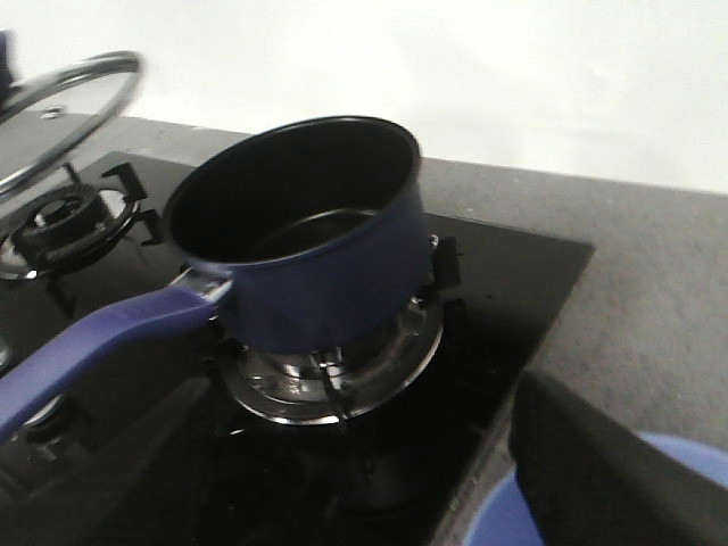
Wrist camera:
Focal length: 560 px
> Estimate the camera's range to the light blue bowl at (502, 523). Report lengths in cm. Just the number.
25.6
> Is the light blue bowl left or right of the robot hand?
right
